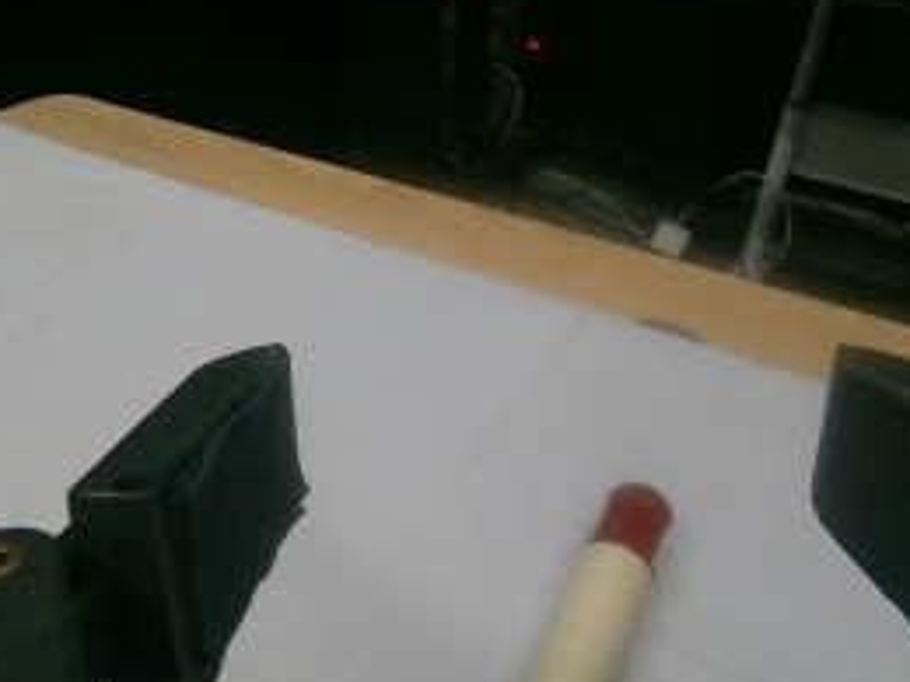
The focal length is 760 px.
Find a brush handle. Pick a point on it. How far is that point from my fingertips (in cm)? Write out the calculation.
Where the fingertips would meet: pixel (555, 414), depth ~ 11.2 cm
Brush handle: pixel (579, 648), depth ~ 20.0 cm
Forward = object depth - fingertip depth = 20.0 - 11.2 = 8.8 cm
Right of the fingertips ~ 1.3 cm
Down from the fingertips ~ 6.7 cm
Straight-line distance = sqrt(forward**2 + right**2 + down**2) = sqrt(8.8**2 + 1.3**2 + 6.7**2) = 11.1 cm
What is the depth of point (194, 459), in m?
0.07
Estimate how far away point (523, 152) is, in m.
1.98
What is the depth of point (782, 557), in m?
0.25
